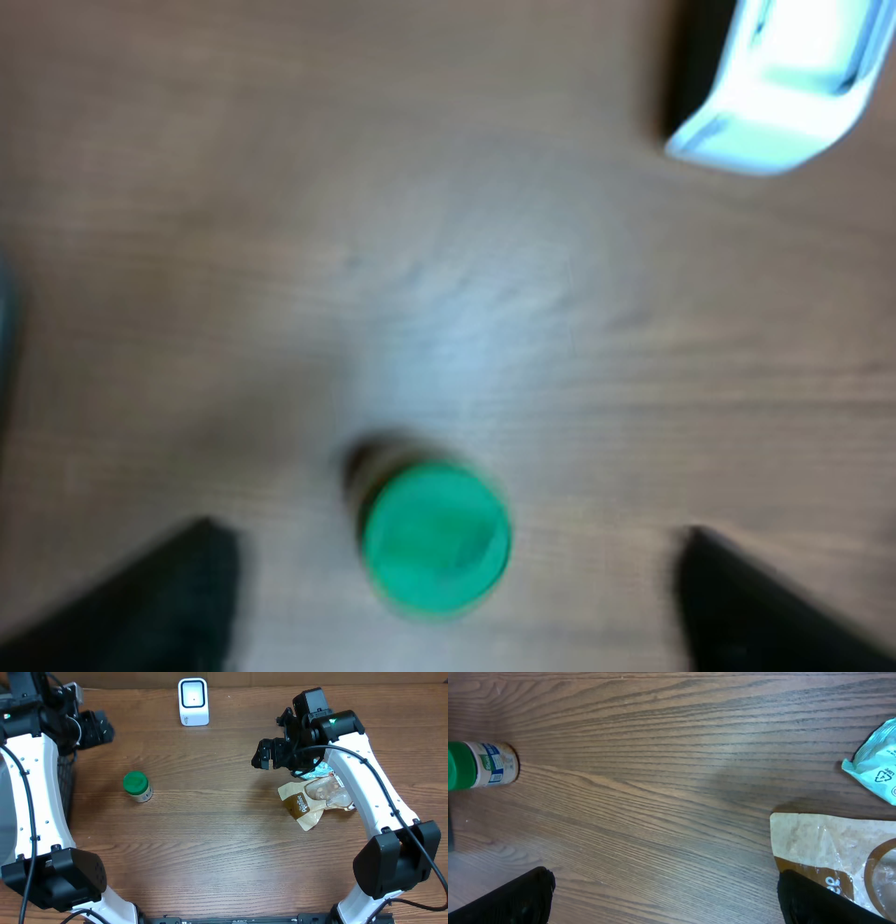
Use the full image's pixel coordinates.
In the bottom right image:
**Would you say the brown bag at [840, 854] is less than 7 centimetres from the gripper's fingertips? Reply YES or NO.**
NO

**What's the along-axis gap between the gripper tips and the teal packet at [876, 759]? No need to be exact. Don't use digits.**
ten centimetres

**How far laterally do the gripper fingers have to travel to be aligned with the bottle at [483, 765]? No need to be exact. Don't use digits.**
left: twenty-six centimetres

